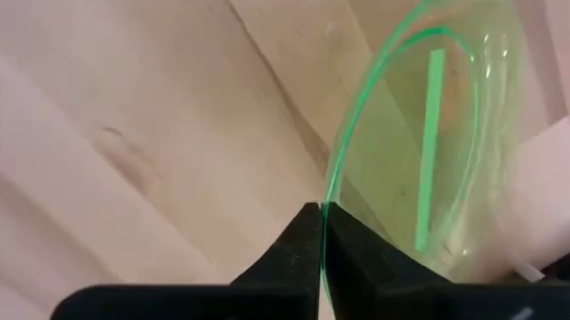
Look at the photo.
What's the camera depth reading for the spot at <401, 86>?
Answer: It's about 171 mm away.
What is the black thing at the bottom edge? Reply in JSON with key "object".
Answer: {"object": "gripper"}
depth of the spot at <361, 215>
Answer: Somewhere near 194 mm.
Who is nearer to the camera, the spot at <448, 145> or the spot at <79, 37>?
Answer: The spot at <79, 37> is closer to the camera.
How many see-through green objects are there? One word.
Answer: One
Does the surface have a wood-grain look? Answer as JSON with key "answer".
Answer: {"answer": "yes"}
